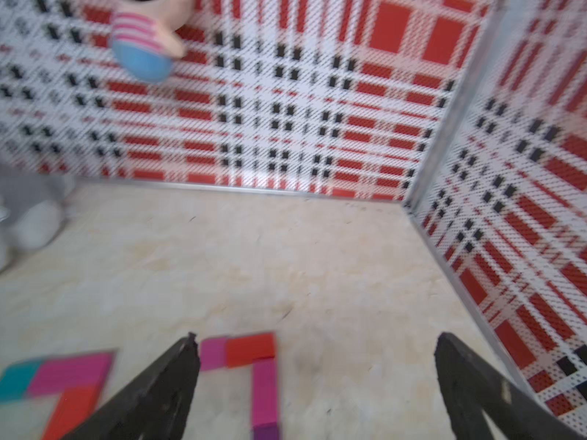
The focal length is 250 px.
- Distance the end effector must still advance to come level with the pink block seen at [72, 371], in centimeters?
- Projected onto the approach axis, the distance from the fingertips to the pink block seen at [72, 371] comes to 10.5 cm.
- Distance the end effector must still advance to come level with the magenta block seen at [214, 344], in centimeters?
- Projected onto the approach axis, the distance from the fingertips to the magenta block seen at [214, 344] comes to 15.6 cm.
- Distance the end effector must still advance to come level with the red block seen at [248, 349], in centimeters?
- Projected onto the approach axis, the distance from the fingertips to the red block seen at [248, 349] comes to 15.1 cm.
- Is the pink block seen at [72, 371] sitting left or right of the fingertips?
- The lateral correction needed for the pink block seen at [72, 371] is to the left.
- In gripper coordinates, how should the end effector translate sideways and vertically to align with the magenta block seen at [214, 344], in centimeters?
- Aligning the claw with the magenta block seen at [214, 344] in gripper coordinates takes 13.0 cm to the left and 19.5 cm down.
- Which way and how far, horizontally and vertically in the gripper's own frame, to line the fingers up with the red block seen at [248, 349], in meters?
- The alignment correction needed for the red block seen at [248, 349] in the gripper's own frame is 0.083 m to the left and 0.196 m down.
